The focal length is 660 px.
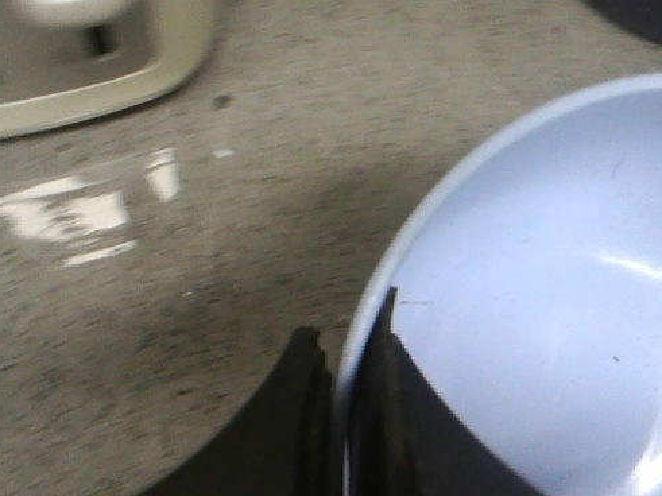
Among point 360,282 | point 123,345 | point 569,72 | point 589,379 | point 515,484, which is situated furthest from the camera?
point 569,72

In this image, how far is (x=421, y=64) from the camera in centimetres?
31.2

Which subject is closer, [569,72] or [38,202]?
[38,202]

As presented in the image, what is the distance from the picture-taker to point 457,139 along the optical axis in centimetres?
30.5

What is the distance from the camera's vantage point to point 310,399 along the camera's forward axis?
0.325ft

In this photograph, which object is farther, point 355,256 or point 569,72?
point 569,72

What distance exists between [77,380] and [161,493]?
0.196 m

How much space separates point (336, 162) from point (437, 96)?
0.061m

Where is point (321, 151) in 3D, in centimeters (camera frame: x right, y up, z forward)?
(-0.4, 4.3, 29.2)

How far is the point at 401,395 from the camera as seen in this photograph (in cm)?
9.5

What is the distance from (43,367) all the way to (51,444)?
2.7 centimetres

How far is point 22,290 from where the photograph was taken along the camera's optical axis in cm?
25.5

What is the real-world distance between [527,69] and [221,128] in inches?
5.99

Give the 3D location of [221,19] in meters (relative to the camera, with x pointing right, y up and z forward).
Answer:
(-0.050, 0.104, 0.302)

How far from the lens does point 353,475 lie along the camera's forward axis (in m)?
0.109

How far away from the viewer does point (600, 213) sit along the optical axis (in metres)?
0.162

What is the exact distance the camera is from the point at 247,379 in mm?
260

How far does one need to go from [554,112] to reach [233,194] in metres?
0.174

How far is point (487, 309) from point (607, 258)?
0.115 ft

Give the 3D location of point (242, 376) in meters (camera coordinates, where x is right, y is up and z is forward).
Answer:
(-0.034, -0.050, 0.260)

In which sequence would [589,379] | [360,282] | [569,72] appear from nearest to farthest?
1. [589,379]
2. [360,282]
3. [569,72]

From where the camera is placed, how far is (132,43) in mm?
223

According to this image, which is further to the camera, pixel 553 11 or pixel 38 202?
pixel 553 11
